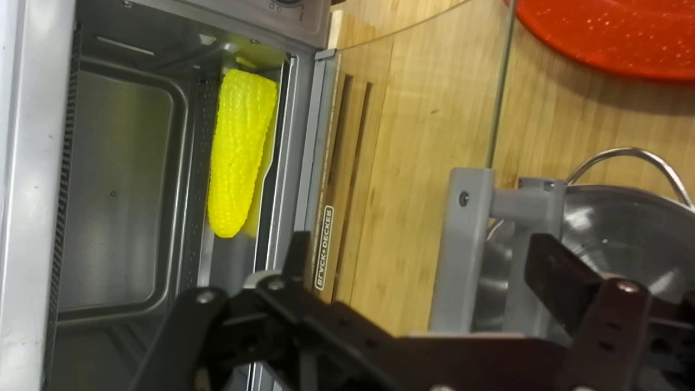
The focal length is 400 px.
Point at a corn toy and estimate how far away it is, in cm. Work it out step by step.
Location: (239, 158)
Endpoints: (227, 238), (251, 73)
Apparent size = √((251 - 227)² + (238 - 73)²) = 167 px
Real size ≈ 15.9 cm
Depth = focal length · real size / apparent size = 400 · 15.9 / 167 = 38.1 cm
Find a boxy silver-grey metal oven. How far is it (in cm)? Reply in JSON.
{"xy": [117, 174], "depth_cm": 46.8}
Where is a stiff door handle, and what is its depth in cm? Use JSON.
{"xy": [531, 222], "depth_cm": 18.7}
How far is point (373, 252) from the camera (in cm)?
34.2
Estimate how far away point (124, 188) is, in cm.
47.5
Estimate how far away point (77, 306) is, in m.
0.44
